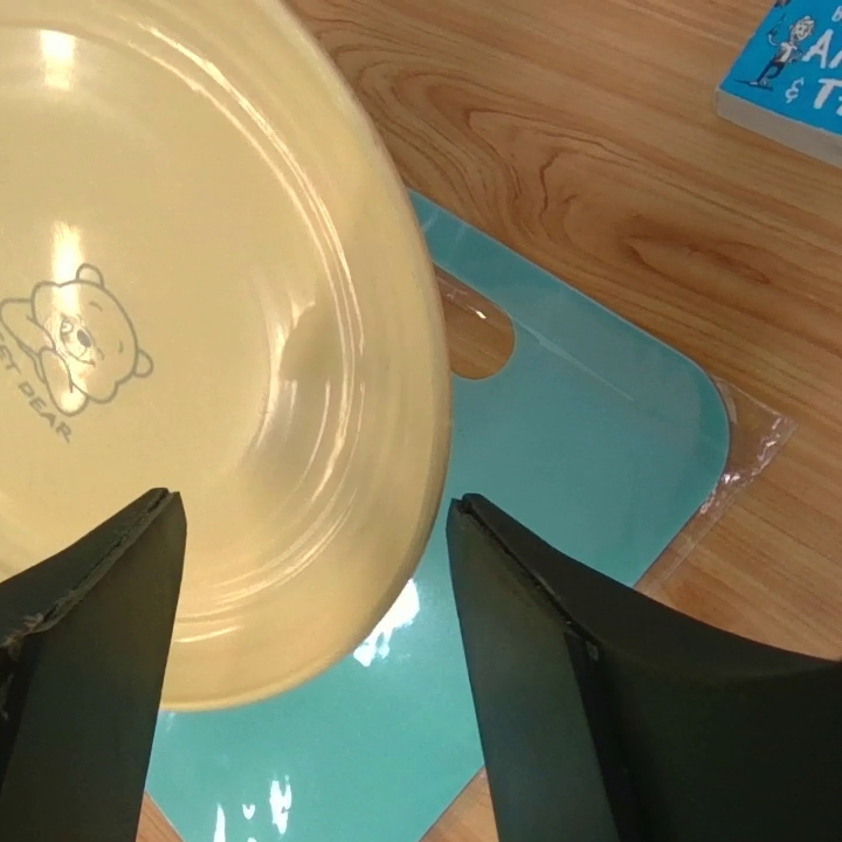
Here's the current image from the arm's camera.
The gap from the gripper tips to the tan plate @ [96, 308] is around 7.1 cm.
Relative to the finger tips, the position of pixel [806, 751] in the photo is lower.
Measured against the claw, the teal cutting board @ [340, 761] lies right.
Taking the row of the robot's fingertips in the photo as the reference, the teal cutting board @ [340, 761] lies below it.
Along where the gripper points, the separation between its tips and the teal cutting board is 0.8 cm.
